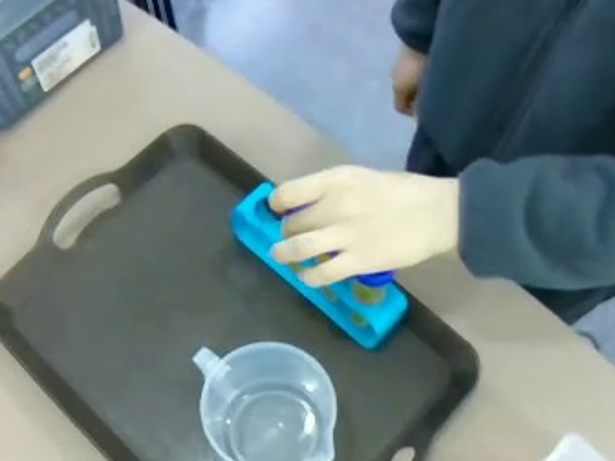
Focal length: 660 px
Question: Camera distance of the tray at (112, 330), in mm?
Answer: Approx. 592 mm

Question: At what distance from the camera does the spot at (41, 81) appear, in mm?
Answer: Approx. 697 mm

Question: How distant is the spot at (41, 81) from the spot at (511, 445), in mm?
Answer: Approx. 618 mm

Question: Would the spot at (462, 434) be more than 900 mm from the camera in this shot?
Answer: No

